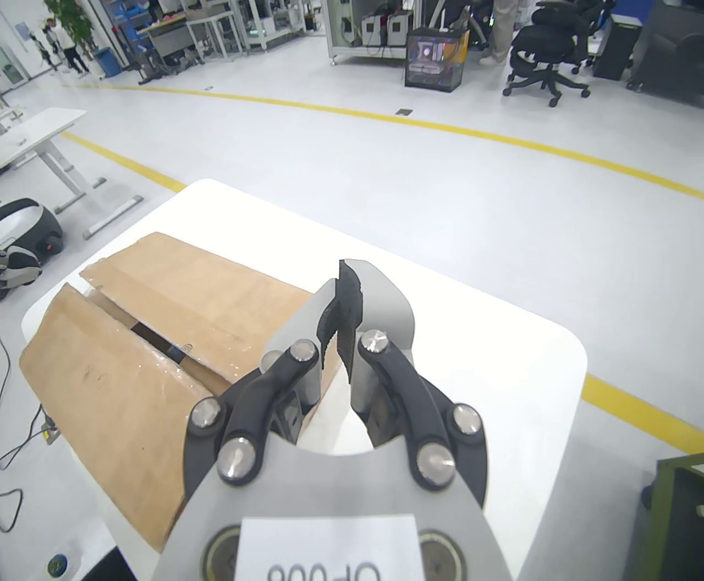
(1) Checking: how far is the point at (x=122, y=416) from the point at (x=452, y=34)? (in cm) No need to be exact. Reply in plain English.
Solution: The 3D distance between the point at (x=122, y=416) and the point at (x=452, y=34) comes to 301 centimetres.
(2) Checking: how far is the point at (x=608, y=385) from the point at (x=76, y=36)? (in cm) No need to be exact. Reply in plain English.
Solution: The 3D distance between the point at (x=608, y=385) and the point at (x=76, y=36) comes to 740 centimetres.
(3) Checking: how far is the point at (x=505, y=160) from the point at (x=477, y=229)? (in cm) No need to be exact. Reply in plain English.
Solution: The 3D distance between the point at (x=505, y=160) and the point at (x=477, y=229) comes to 68 centimetres.
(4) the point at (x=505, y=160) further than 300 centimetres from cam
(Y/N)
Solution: N
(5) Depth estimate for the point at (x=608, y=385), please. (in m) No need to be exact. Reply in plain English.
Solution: The distance from the camera to the point at (x=608, y=385) is 0.83 metres.
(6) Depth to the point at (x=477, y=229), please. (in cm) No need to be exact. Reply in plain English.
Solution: The point at (x=477, y=229) lies at roughly 132 centimetres from the camera.
